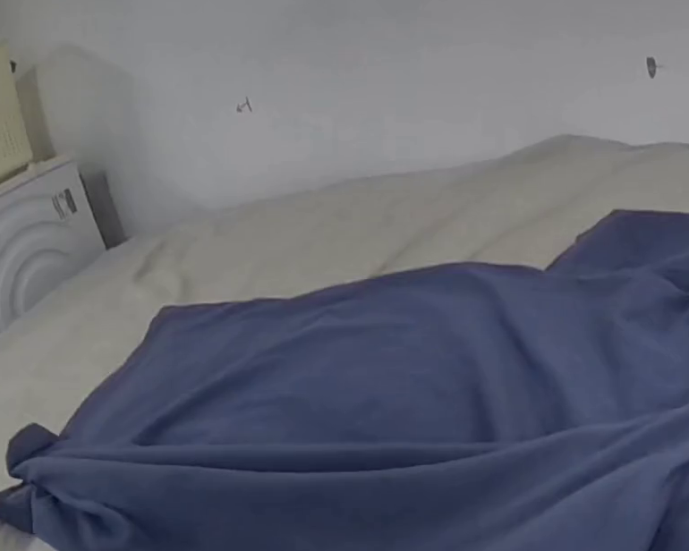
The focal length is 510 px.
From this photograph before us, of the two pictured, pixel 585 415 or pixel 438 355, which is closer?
pixel 585 415

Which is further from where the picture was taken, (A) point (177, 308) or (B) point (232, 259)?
(B) point (232, 259)

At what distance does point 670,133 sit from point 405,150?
23.50 inches

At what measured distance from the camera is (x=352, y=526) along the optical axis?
0.659 feet

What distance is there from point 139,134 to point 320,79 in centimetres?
66.2

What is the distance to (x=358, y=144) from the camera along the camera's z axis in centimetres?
124.8

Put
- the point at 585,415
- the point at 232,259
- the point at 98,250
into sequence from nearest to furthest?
the point at 585,415, the point at 232,259, the point at 98,250

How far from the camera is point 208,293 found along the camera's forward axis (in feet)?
2.196

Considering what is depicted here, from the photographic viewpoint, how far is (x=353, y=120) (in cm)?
122.9

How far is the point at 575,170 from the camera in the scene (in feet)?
2.488

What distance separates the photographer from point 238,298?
0.609 m

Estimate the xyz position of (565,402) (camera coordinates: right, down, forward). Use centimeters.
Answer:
(12.2, 7.0, 25.8)

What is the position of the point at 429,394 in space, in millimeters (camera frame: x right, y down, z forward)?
(52, 75, 315)

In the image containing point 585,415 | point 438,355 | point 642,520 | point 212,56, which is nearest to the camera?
point 642,520

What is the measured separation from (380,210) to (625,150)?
49.2cm

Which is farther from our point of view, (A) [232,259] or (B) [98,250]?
(B) [98,250]

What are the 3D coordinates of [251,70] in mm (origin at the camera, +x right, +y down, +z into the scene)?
(-269, -530, 1300)

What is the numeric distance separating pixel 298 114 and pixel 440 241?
835 mm

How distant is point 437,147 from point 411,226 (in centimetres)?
56.4

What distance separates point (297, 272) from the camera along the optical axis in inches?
24.62

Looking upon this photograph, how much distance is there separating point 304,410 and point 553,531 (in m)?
0.219

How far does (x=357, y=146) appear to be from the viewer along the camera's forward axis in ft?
4.101

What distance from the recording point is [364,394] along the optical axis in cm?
33.8
